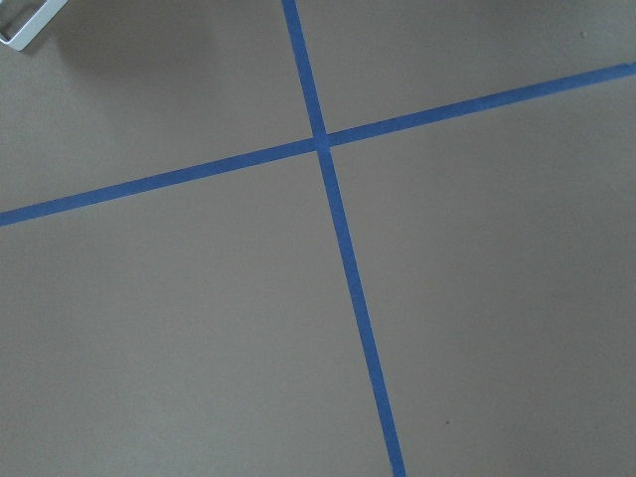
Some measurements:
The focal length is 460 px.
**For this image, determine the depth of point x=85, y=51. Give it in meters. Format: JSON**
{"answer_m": 0.349}

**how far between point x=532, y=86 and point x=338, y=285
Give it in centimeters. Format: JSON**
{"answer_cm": 20.8}

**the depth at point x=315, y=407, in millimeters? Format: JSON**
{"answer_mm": 360}

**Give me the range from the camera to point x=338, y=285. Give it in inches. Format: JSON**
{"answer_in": 14.0}

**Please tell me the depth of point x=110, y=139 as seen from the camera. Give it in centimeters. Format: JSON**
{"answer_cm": 35.2}

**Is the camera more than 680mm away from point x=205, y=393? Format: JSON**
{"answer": false}

